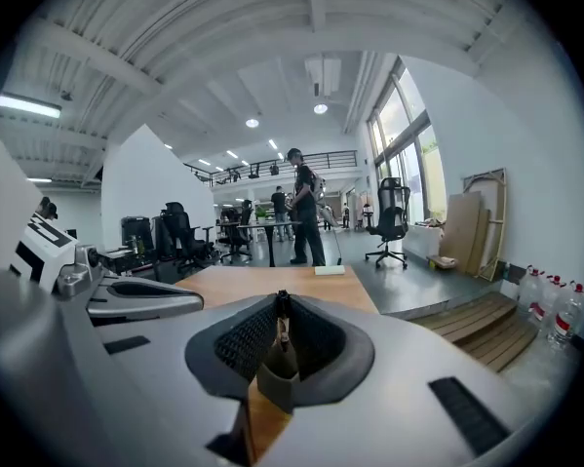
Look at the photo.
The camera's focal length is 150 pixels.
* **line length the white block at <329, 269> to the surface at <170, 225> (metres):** 2.09
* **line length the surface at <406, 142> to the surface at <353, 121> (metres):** 2.95
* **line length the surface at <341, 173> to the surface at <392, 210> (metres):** 4.26
